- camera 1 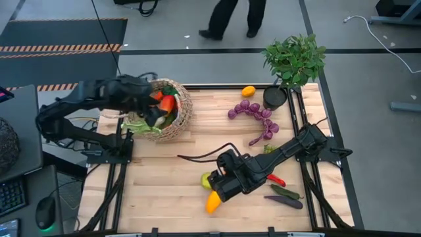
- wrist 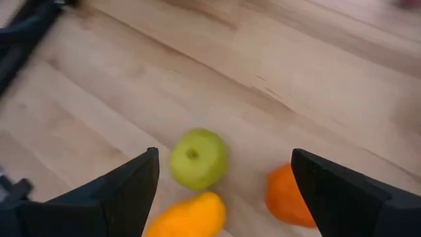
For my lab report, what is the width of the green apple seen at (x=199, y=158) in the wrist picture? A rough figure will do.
7 cm
